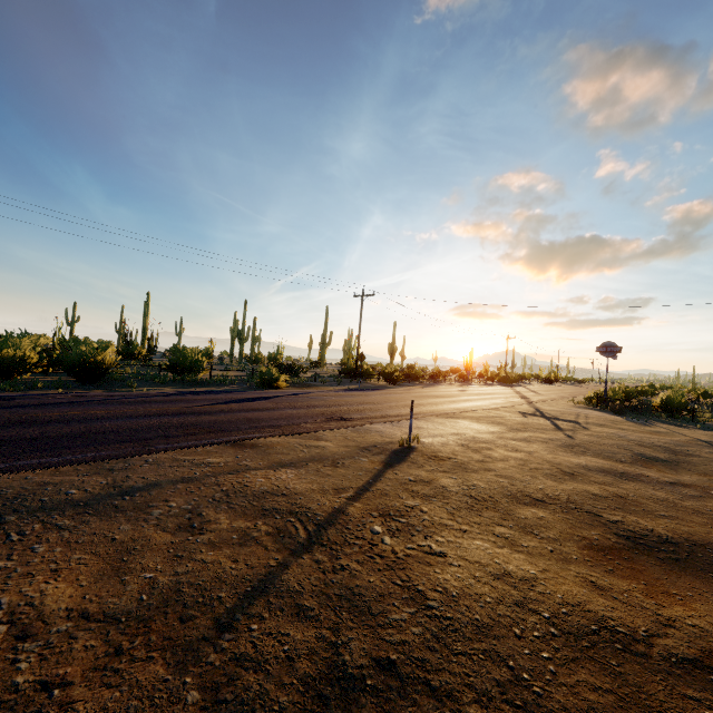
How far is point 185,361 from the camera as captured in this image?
1947 centimetres

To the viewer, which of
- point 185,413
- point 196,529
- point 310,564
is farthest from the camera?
point 185,413

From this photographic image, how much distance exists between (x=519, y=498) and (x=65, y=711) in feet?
19.6

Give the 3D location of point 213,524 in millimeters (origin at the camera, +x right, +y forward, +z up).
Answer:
(-1641, 4086, -1922)

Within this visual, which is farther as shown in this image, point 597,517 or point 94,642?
point 597,517

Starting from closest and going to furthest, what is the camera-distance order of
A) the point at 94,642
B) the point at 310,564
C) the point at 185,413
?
the point at 94,642
the point at 310,564
the point at 185,413

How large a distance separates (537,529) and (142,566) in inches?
187

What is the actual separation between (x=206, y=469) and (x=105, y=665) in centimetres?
359

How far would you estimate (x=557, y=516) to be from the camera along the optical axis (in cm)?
544

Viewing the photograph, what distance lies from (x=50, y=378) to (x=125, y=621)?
56.9 ft

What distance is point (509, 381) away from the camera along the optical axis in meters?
52.4

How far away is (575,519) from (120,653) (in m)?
5.77

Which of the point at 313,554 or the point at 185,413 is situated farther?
the point at 185,413

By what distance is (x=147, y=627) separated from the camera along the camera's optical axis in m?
2.59

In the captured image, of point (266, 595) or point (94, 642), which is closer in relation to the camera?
point (94, 642)

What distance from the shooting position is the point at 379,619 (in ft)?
9.38

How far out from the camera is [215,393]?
15.1 m

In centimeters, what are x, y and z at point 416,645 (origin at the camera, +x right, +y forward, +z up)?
(44, 265, -215)

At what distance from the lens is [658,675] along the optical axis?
2672mm

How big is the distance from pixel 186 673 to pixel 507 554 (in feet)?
11.1

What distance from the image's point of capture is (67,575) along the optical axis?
118 inches

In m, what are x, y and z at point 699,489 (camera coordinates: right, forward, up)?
(7.65, 7.96, -2.97)

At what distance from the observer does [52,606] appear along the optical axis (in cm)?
266
